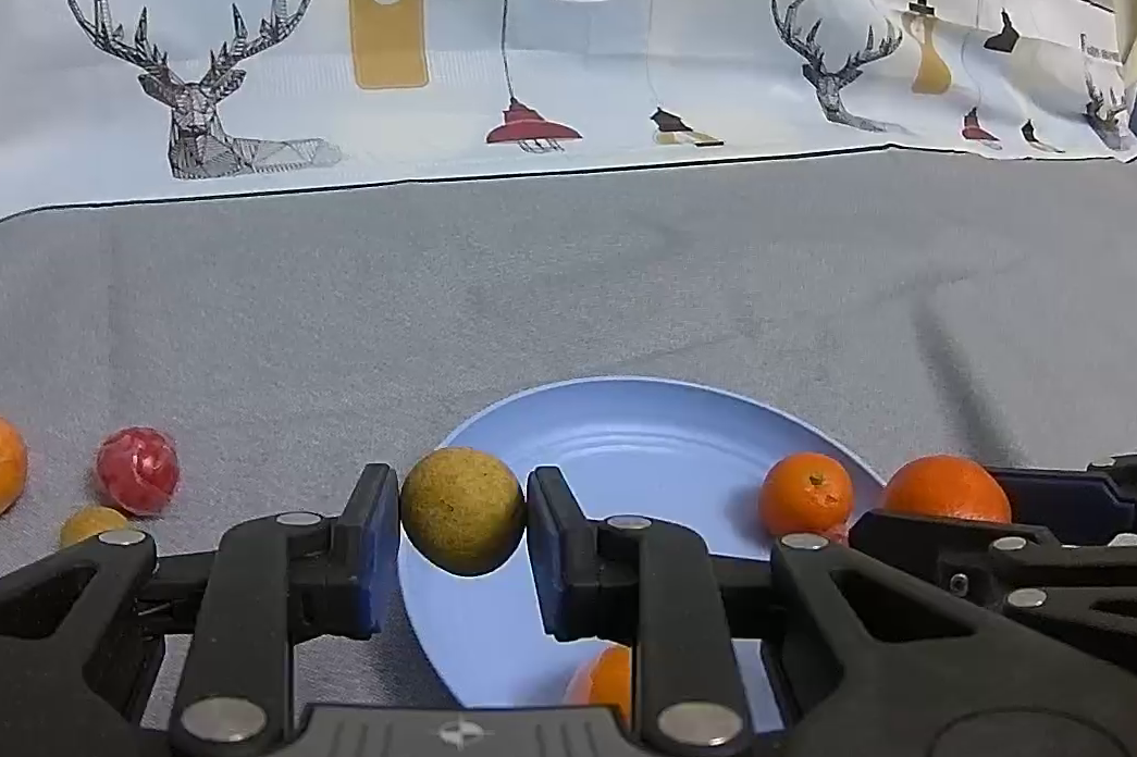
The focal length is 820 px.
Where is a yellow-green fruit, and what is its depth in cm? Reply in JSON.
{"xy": [461, 510], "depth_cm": 13.6}
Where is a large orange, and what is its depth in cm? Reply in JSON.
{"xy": [946, 488], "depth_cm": 16.7}
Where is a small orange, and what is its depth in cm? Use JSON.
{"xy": [807, 491], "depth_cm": 28.4}
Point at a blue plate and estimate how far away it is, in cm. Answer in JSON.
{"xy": [601, 423], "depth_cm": 33.3}
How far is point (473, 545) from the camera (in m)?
0.13
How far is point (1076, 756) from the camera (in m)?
0.04
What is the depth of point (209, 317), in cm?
38.5
